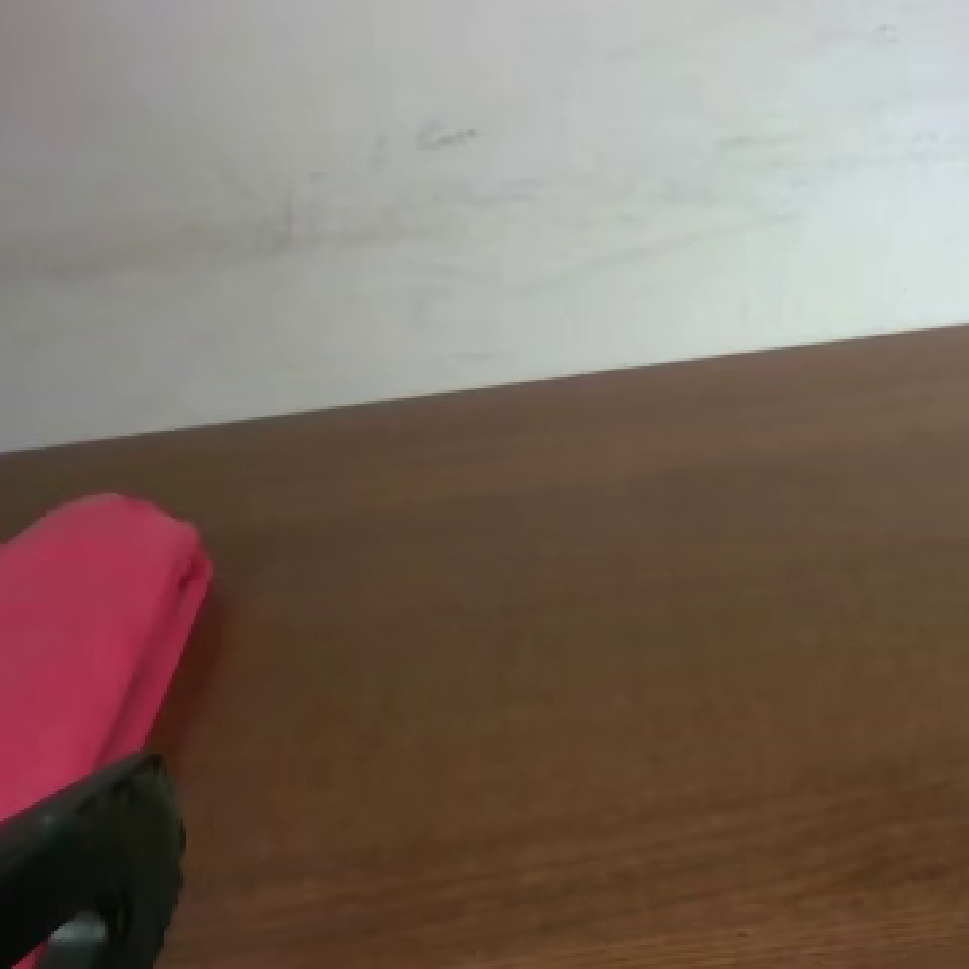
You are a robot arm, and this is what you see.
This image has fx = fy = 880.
What's the straight-line gap from fingertip to the red garment located at x=1, y=687? Report lengths in m.

Approximately 0.33 m

